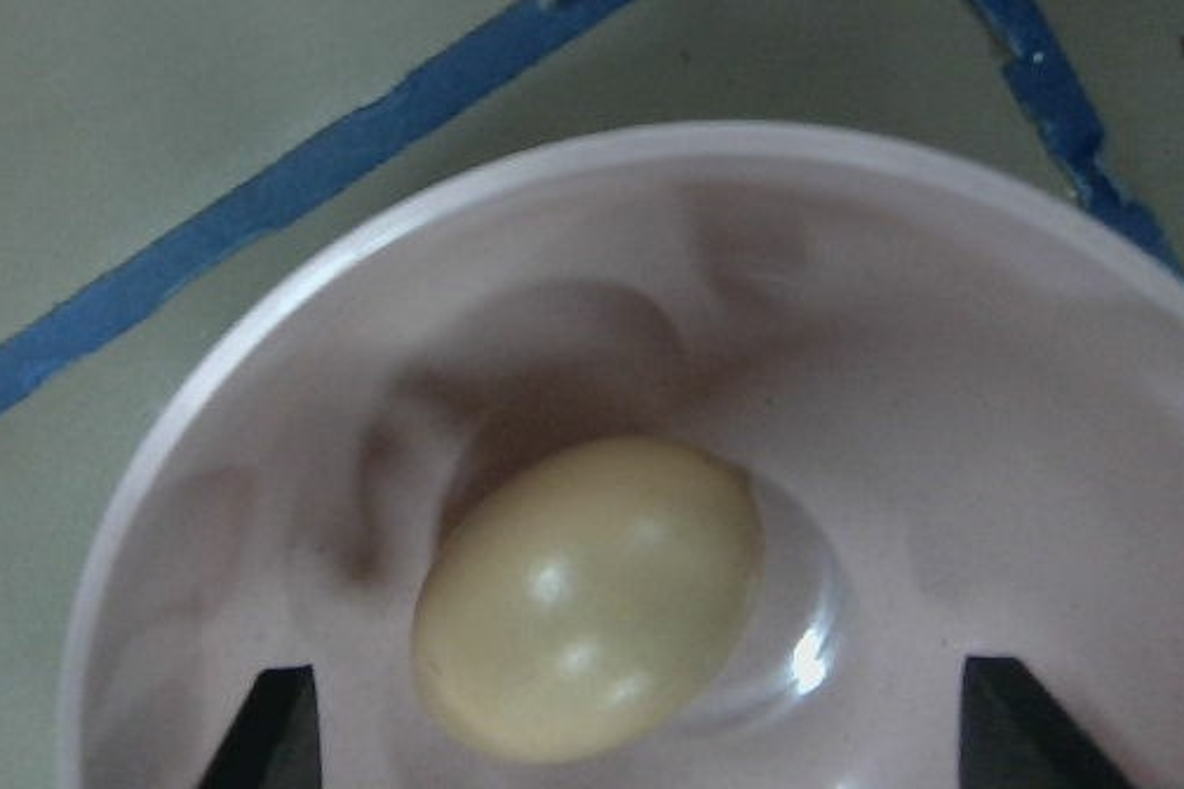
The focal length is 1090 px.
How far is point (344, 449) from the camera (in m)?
0.17
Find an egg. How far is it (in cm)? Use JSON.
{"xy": [583, 604], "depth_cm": 15.5}
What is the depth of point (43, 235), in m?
0.18
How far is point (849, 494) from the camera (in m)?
0.18
